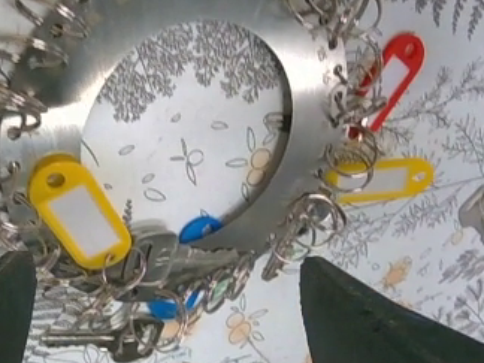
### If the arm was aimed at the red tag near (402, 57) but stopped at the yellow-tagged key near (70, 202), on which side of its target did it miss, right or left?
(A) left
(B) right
A

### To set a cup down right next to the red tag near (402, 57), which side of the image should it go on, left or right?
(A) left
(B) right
B

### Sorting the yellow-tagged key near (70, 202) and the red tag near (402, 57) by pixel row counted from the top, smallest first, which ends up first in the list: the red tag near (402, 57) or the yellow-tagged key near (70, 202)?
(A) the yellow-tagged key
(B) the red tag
B

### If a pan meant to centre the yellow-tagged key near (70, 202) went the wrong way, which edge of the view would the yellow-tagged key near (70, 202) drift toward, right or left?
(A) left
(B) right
A

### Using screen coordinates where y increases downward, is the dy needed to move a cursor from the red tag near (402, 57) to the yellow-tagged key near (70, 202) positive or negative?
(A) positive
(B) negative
A

